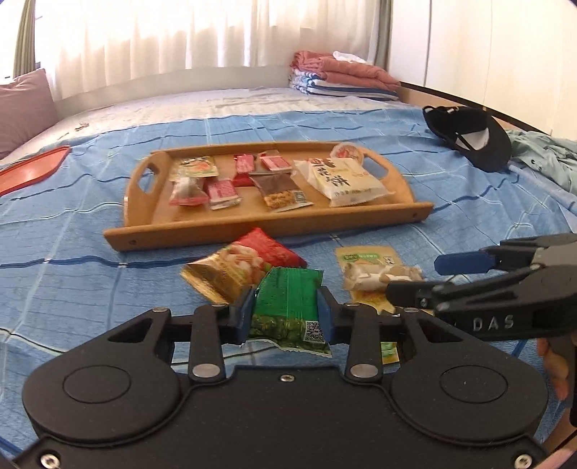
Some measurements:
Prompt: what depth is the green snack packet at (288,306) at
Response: 13.7 centimetres.

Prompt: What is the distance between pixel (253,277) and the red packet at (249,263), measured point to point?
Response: 1.1 centimetres.

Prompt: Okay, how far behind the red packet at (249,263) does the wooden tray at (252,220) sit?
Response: 6.1 centimetres.

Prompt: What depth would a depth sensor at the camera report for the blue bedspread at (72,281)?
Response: 19.2 centimetres.

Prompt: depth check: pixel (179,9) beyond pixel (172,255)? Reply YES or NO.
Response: YES.

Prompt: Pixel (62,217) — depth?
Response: 27.2 centimetres.

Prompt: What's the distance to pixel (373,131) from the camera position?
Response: 65.6 centimetres.

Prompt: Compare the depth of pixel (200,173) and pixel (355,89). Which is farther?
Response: Pixel (355,89).

